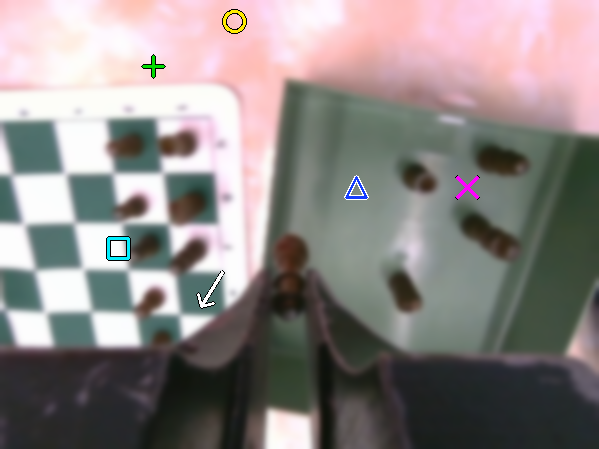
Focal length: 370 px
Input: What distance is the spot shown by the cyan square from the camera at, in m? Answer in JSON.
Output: {"result_m": 0.276}
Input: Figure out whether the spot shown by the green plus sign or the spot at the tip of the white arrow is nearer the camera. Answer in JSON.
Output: {"result": "spot shown by the green plus sign"}
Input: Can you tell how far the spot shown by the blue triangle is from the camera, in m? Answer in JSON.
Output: {"result_m": 0.250}
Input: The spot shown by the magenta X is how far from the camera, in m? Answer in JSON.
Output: {"result_m": 0.244}
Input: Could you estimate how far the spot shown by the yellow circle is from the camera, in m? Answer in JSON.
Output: {"result_m": 0.228}
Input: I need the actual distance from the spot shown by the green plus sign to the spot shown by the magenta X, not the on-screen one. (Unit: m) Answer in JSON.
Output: {"result_m": 0.222}
